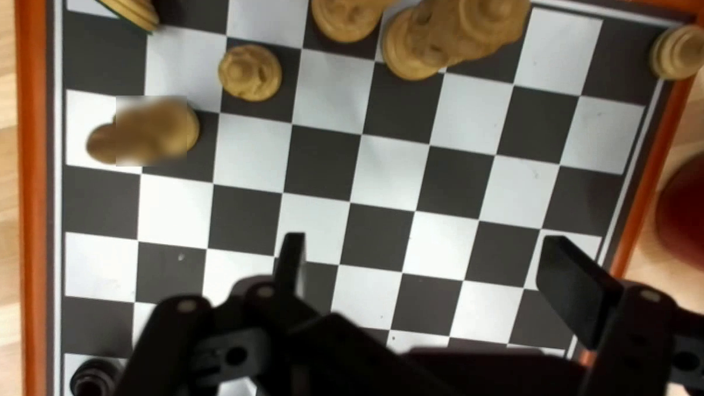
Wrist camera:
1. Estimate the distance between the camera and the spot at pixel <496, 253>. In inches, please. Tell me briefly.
10.4 inches or so.
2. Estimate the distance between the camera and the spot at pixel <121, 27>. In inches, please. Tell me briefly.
8.6 inches or so.
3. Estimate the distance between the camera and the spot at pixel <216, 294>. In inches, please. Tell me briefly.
10.3 inches or so.
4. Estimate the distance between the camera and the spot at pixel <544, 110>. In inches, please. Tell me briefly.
9.6 inches or so.
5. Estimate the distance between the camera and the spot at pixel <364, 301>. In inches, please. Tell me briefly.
10.5 inches or so.
